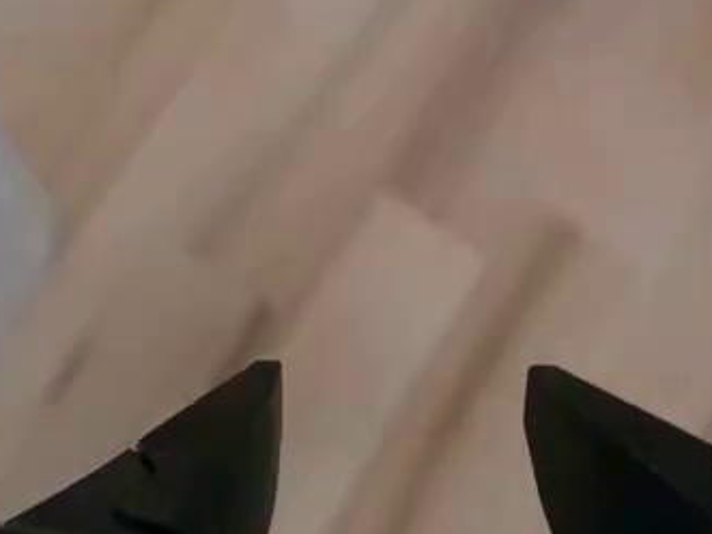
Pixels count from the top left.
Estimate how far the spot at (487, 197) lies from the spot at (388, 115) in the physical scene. 4.2 cm
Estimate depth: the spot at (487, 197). 22.8 cm
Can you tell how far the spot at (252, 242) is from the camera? 21.7 cm
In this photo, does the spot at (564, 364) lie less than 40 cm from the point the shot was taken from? yes
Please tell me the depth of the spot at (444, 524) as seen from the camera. 21.8 cm
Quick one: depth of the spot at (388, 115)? 22.7 cm
